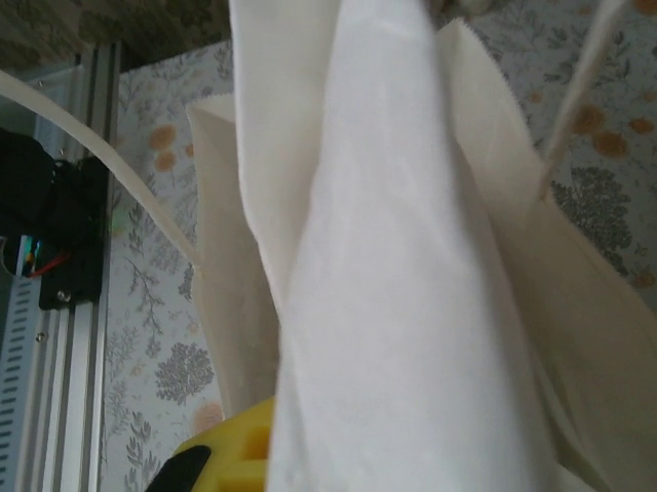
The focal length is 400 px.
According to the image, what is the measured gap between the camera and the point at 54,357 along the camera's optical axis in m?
0.43

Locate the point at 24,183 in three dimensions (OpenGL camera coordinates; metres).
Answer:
(-0.293, 0.059, -0.377)

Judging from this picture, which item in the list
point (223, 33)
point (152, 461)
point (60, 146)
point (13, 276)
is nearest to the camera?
point (152, 461)

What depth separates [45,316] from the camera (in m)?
0.45

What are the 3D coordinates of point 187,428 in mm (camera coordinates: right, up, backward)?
(-137, -174, -377)

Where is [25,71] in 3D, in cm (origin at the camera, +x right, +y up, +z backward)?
(-48.6, 27.7, -62.9)

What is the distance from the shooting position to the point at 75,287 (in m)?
0.45

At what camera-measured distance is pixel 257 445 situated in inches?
2.76

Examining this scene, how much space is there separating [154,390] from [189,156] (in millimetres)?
276

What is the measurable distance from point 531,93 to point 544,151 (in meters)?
0.08

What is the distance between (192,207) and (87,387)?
0.22 m

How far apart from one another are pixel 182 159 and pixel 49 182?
0.15 m

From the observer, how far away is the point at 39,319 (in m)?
0.45

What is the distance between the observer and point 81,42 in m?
0.61

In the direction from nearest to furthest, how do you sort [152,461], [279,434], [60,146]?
1. [279,434]
2. [152,461]
3. [60,146]

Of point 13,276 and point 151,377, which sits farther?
point 13,276

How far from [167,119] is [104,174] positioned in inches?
4.29

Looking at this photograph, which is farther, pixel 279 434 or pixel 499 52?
pixel 499 52

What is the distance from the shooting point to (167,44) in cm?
63.5

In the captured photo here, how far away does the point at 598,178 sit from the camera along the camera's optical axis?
0.39 meters

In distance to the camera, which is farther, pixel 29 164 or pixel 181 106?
pixel 181 106

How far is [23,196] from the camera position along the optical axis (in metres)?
0.38

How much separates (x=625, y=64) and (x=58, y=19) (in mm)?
740
